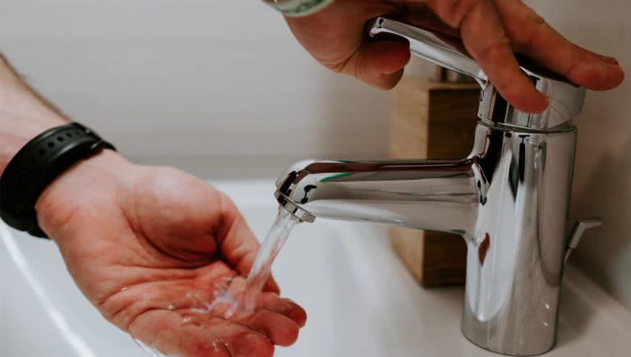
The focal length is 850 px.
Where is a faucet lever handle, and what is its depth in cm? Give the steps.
Location: (433, 48)
Edges: (375, 20), (487, 79)
Size in the image = √((487 − 375)² + (79 − 20)²) = 127 px
Physical size ≈ 5.9 cm
Distance from the camera = focal length × physical size ÷ size in the image = 850 × 5.9 ÷ 127 = 39.5 cm
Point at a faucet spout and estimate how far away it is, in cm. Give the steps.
Location: (384, 192)
Edges: (276, 185), (480, 197)
Size in the image = √((480 − 276)² + (197 − 185)²) = 204 px
Physical size ≈ 9.5 cm
Distance from the camera = focal length × physical size ÷ size in the image = 850 × 9.5 ÷ 204 = 39.6 cm
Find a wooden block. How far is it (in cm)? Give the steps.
Location: (432, 139)
Edges: (430, 285), (434, 81)
Size in the image = √((434 − 430)² + (285 − 81)²) = 204 px
Physical size ≈ 12.0 cm
Distance from the camera = focal length × physical size ÷ size in the image = 850 × 12.0 ÷ 204 = 50.0 cm
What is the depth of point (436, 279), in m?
0.515
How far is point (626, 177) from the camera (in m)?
0.450
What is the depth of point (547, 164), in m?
0.407
